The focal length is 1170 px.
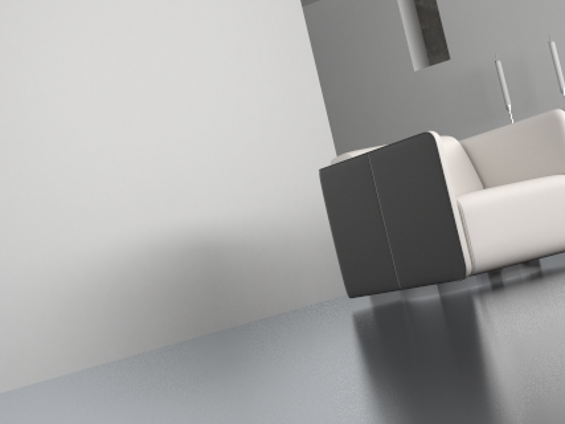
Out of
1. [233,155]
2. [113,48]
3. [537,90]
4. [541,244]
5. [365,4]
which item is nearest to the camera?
[541,244]

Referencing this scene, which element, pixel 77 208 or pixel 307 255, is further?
pixel 307 255

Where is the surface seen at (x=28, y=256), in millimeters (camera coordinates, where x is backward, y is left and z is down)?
(-5285, 1159, 201)

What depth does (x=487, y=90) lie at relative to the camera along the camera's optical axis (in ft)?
28.0

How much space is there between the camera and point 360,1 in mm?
9068

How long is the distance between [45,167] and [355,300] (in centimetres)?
184

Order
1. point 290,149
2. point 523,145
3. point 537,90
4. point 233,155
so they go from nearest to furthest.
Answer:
point 523,145
point 233,155
point 290,149
point 537,90

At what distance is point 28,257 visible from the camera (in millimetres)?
5284

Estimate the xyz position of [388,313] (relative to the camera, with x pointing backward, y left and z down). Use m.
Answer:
(-4.38, -0.40, 0.38)

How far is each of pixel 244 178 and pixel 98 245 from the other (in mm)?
1342

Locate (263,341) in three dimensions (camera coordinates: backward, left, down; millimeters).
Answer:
(-4411, 71, 486)

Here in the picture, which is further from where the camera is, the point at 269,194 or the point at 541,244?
the point at 269,194

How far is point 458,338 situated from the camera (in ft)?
9.01

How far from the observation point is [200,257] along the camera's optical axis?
6292 mm

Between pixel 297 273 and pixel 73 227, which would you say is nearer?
pixel 73 227

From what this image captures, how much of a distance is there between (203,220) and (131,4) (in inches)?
48.6

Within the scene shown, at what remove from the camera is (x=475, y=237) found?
15.4 feet

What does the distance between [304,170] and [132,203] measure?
166 centimetres

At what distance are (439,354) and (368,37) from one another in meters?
6.79

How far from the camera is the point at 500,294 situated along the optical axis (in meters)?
3.98

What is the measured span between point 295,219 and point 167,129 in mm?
1188

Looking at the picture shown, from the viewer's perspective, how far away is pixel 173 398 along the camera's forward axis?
287 cm

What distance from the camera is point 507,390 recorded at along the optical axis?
5.75 feet
